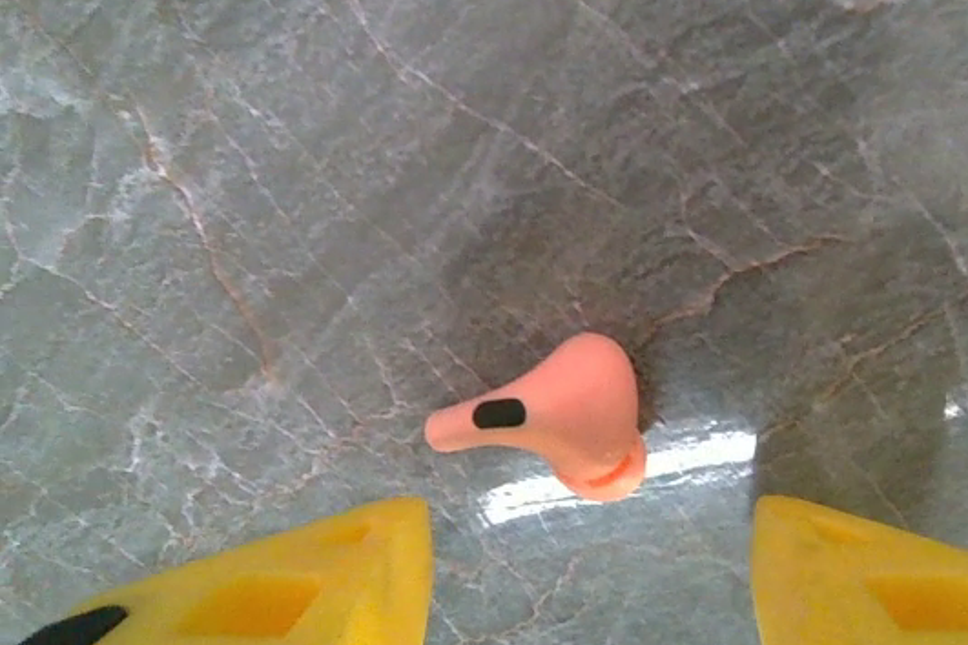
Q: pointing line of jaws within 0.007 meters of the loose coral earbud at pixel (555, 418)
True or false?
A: false
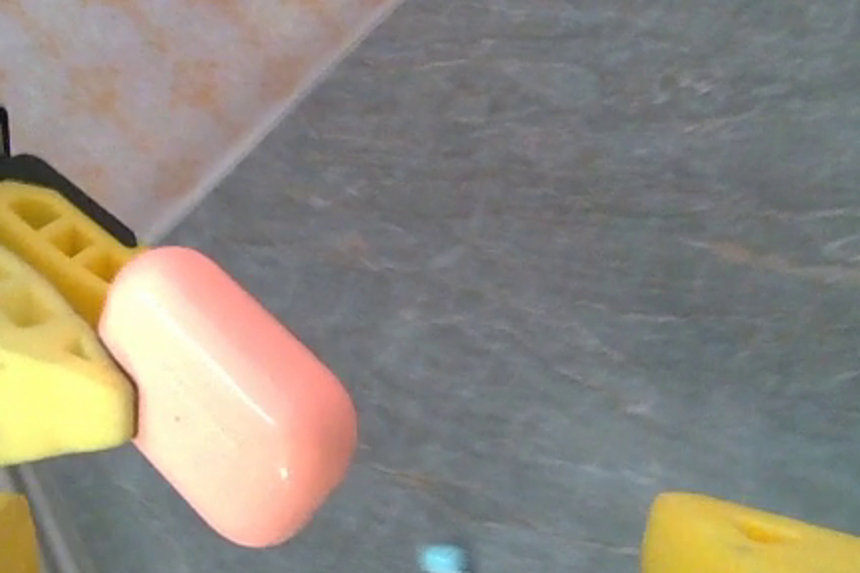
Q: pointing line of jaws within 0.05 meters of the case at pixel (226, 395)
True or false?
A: true
